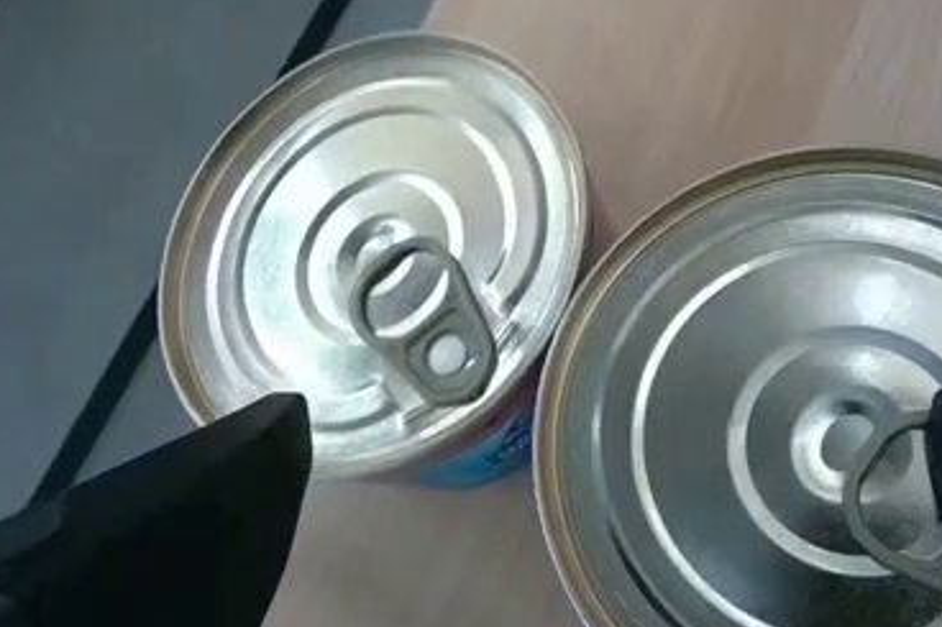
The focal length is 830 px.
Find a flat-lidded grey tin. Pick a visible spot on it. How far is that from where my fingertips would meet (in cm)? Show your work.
Where the fingertips would meet: at (627, 427), depth ≈ 11.0 cm
Flat-lidded grey tin: at (380, 234), depth ≈ 13.7 cm
Forward = object depth - fingertip depth = 13.7 - 11.0 = 2.7 cm
Right of the fingertips ≈ -3.8 cm
Down from the fingertips ≈ -2.7 cm
Straight-line distance = √(forward² + right² + down²) = √(2.7² + (-3.8)² + (-2.7)²) = 5.4 cm
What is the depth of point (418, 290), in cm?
13.1
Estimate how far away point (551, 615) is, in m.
0.15
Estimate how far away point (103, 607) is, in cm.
6.5
